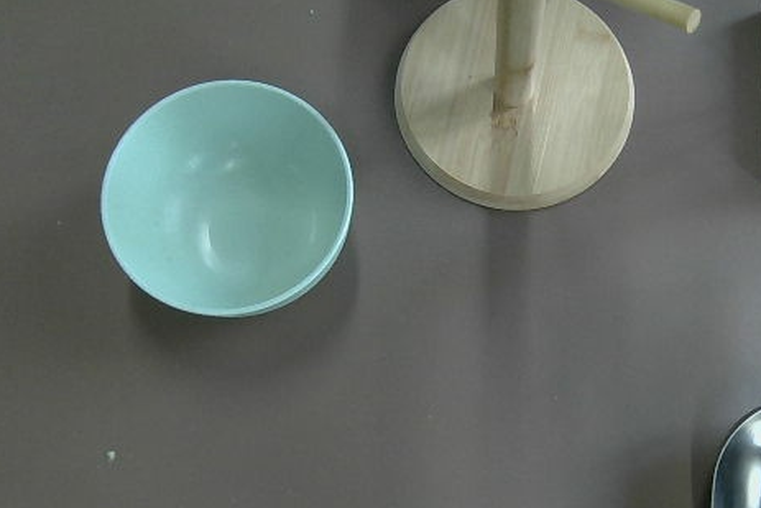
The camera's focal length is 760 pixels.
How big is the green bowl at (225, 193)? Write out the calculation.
Real size ≈ 13.3 cm
Edge pixels: (102, 198), (352, 198)
Size in the image = 352 - 102 = 250 px
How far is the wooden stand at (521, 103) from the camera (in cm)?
48.4
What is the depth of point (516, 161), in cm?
46.5
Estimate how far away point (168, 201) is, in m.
0.439
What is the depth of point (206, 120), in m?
0.430
